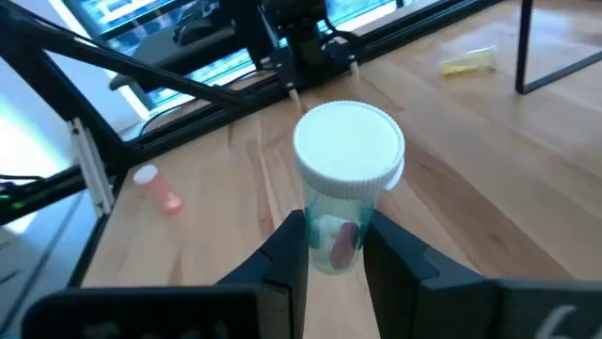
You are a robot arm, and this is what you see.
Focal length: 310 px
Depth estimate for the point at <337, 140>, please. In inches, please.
2.6 inches
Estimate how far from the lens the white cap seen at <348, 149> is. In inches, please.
2.5 inches
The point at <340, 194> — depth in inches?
2.5 inches
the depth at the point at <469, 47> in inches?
16.8 inches
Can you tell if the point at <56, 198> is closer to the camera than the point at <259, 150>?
no
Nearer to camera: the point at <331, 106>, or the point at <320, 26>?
the point at <331, 106>
